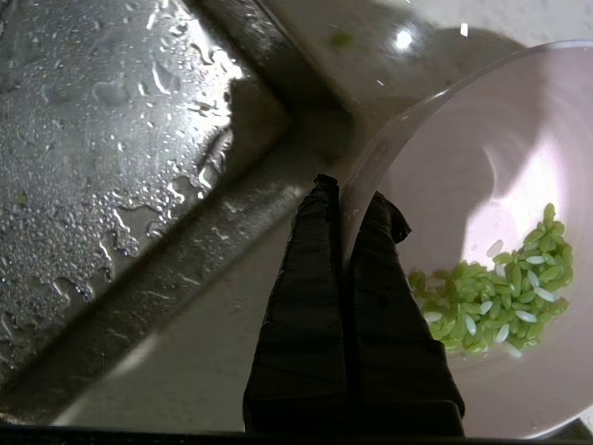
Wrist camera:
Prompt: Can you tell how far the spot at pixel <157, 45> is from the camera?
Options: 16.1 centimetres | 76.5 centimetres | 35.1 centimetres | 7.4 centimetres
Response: 35.1 centimetres

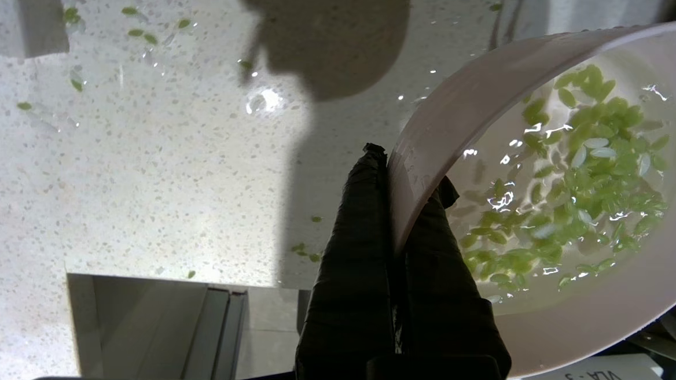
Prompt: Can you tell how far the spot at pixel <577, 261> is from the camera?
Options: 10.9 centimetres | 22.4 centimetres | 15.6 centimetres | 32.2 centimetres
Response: 15.6 centimetres

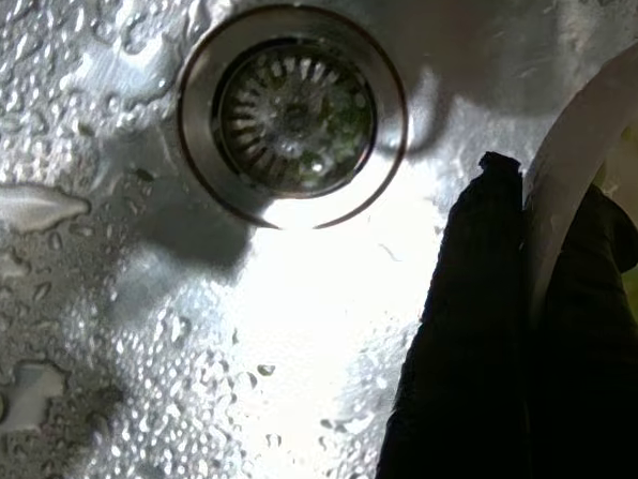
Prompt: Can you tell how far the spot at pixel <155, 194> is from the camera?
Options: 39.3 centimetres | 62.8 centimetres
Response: 39.3 centimetres

